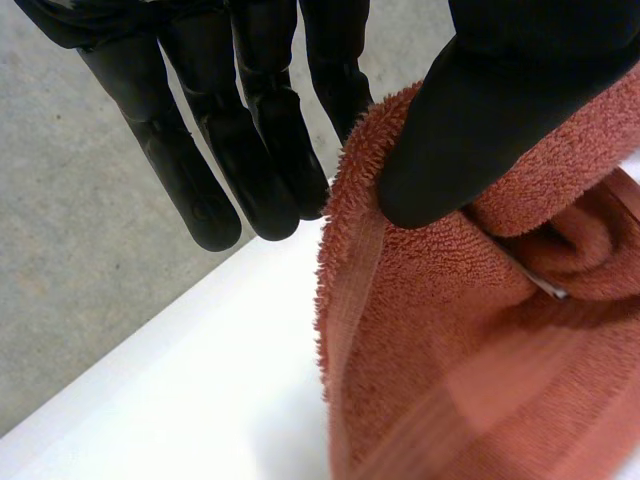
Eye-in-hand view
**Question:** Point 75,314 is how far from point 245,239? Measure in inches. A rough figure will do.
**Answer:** approx. 11 inches

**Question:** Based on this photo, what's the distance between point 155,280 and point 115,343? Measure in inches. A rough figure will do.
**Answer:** approx. 5 inches

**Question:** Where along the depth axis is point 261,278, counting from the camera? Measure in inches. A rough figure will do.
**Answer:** approx. 20 inches

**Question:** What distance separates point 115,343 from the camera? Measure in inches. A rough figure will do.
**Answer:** approx. 24 inches

